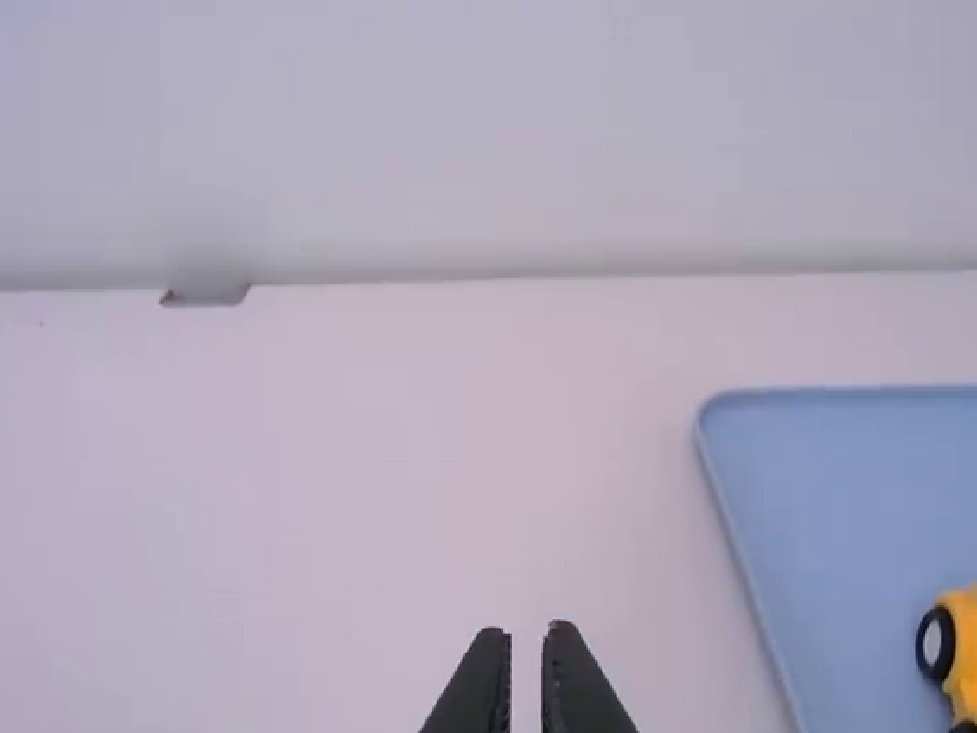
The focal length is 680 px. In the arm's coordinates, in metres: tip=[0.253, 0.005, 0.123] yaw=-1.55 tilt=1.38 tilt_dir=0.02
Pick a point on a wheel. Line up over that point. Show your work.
Wheel: at (936, 640)
Spot straight below the gripper: below the image
Gap right in the image ~ 0.157 m
Gap up in the image ~ 0.101 m
Image right, in the arm's axes = (cos(yaw), sin(yaw)) = (cos(-1.55), sin(-1.55)) = (0.021, -1.000)
Image up, in the arm's axes = (-sin(yaw), cos(yaw)) = (1.000, 0.021)
Move = gap right * image right + gap up * image up = 0.157 * (0.021, -1.000) + 0.101 * (1.000, 0.021) = (0.104, -0.155) m
New position = tip + move = (0.253, 0.005) + (0.104, -0.155) = (0.357, -0.150) m
Length of the move = sqrt(0.104**2 + (-0.155)**2) = 0.187 m
Lined up already (within 0.02 m)? 0.187 >= 0.02, so no
